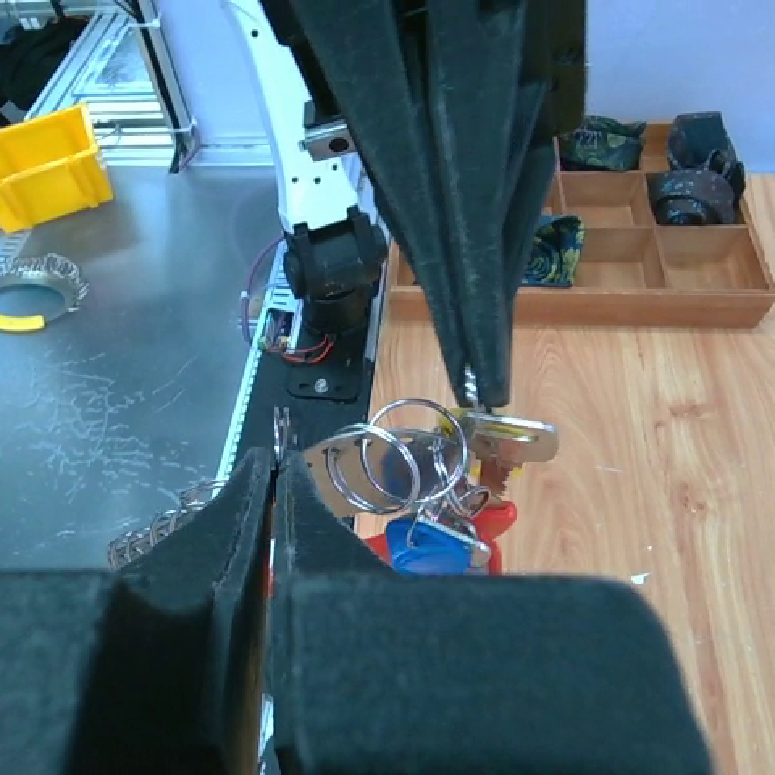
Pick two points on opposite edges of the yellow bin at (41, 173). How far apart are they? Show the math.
Real size ≈ 13.2 cm
Opposite edges: (19, 124), (48, 218)
Size in the image = √((48 − 19)² + (218 − 124)²) = 98 px
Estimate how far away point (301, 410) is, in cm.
61.1
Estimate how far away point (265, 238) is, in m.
0.757
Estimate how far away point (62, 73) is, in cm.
104.7
